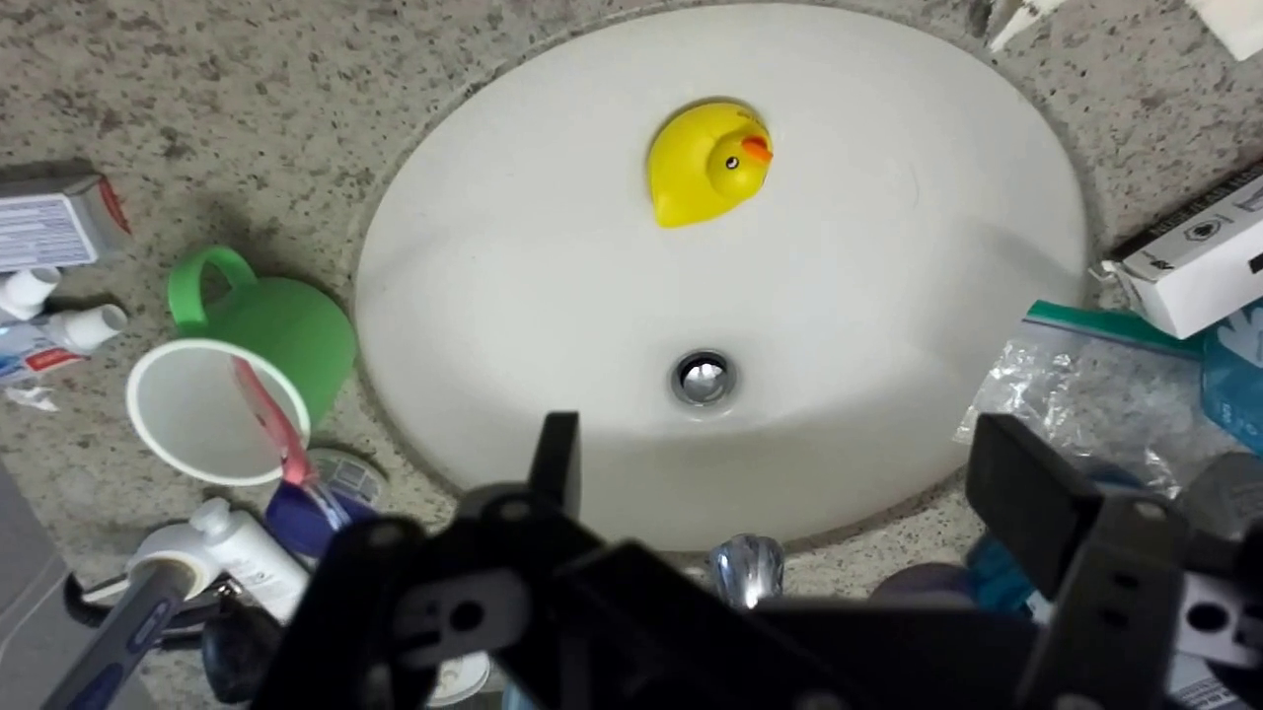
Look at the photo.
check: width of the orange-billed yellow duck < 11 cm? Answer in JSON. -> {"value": true}
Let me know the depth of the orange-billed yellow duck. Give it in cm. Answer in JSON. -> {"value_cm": 37.3}
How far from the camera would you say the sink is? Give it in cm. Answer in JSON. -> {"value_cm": 41.9}
